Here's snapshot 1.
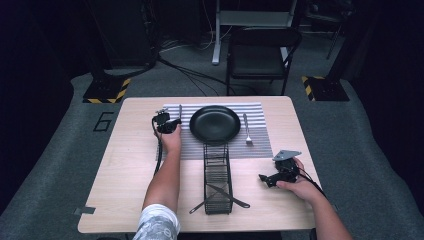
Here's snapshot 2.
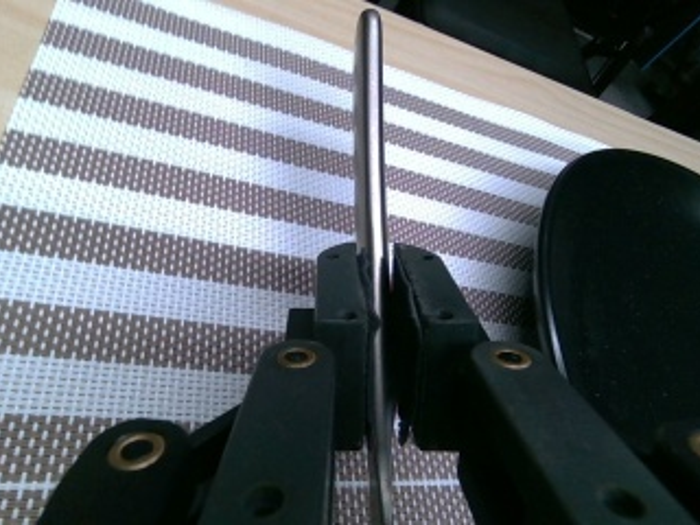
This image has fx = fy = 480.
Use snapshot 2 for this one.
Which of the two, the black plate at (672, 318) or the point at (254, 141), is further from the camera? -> the black plate at (672, 318)
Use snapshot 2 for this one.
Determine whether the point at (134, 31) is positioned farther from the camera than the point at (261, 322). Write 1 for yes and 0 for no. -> 1
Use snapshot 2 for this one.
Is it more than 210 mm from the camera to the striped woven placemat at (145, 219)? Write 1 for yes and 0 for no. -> 0
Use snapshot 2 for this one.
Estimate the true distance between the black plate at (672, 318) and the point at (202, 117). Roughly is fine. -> about 181 mm
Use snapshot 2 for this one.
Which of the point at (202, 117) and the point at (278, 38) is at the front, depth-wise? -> the point at (202, 117)
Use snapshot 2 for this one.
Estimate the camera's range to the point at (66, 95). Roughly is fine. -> about 125 mm
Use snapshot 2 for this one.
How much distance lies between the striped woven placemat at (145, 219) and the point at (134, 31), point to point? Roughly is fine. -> about 73 mm
